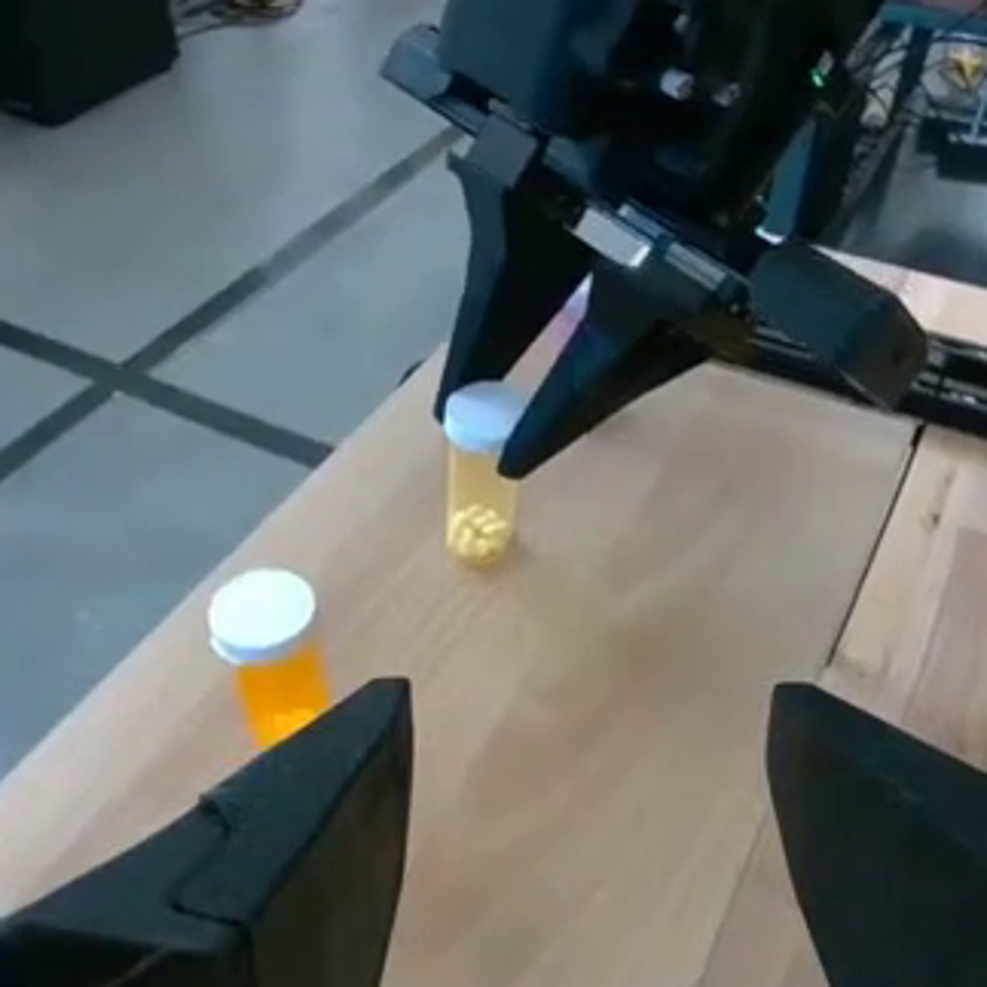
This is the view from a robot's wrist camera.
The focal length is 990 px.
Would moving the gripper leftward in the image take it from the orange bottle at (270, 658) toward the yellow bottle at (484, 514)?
no
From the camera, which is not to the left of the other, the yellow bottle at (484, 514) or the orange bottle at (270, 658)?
the yellow bottle
